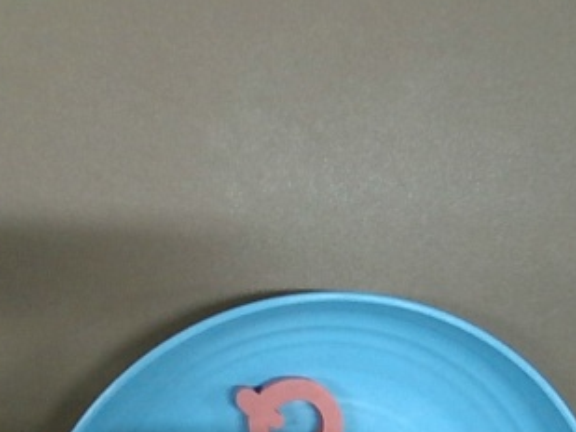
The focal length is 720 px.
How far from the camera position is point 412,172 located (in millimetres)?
257

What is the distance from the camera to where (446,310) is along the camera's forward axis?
25.7 centimetres

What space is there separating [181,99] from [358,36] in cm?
6.5

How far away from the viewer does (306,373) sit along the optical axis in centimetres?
24.1

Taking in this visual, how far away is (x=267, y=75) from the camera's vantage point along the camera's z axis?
0.251 meters

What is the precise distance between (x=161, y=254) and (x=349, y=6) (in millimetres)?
107

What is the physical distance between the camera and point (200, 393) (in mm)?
235

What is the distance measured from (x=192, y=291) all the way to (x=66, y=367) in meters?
0.050

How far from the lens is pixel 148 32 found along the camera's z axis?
247 millimetres

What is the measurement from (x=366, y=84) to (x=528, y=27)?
0.062 metres

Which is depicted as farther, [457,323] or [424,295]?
[424,295]

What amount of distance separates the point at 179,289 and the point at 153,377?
34 mm

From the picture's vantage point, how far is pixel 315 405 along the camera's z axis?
0.788ft

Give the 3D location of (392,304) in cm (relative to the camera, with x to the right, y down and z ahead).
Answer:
(3.3, 2.9, 23.1)

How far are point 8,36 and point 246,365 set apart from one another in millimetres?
134

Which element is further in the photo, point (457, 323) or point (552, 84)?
point (552, 84)

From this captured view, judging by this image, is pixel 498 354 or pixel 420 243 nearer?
pixel 498 354

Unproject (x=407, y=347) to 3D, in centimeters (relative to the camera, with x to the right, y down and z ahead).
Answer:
(4.0, 4.4, 24.1)

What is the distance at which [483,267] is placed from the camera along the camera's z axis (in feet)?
0.850

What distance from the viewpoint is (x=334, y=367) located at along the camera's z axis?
24.2cm

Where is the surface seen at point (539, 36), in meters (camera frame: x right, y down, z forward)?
(0.089, -0.063, 0.263)
